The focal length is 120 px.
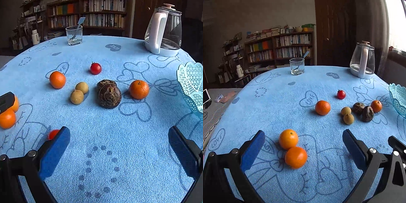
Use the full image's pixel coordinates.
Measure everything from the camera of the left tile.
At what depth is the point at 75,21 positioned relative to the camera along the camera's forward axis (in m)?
1.796

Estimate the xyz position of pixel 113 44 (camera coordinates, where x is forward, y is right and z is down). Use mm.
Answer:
(458, 43, -233)

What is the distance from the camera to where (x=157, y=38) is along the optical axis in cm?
32.1

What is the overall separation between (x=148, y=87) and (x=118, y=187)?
18.1 centimetres

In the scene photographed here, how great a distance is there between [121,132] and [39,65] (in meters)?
0.321

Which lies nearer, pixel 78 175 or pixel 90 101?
pixel 78 175

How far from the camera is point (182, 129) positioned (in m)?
0.173

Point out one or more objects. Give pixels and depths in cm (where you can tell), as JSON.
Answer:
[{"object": "glass kettle", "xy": [164, 33]}, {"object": "spoon", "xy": [81, 21], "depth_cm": 38.4}, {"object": "red tomato", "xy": [52, 134]}, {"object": "round table", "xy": [119, 162], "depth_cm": 14.8}]

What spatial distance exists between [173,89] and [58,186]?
11.53 inches

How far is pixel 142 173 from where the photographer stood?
0.132 m

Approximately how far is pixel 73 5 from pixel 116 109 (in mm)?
2211

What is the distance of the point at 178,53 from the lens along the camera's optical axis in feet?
1.339

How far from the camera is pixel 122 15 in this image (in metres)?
1.477

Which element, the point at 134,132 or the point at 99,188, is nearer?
the point at 99,188

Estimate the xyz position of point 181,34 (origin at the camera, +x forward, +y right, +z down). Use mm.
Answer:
(331, 292, -251)

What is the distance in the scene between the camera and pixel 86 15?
1.658 meters

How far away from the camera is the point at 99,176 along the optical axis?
0.133 m

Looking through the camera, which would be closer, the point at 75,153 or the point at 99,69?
the point at 75,153
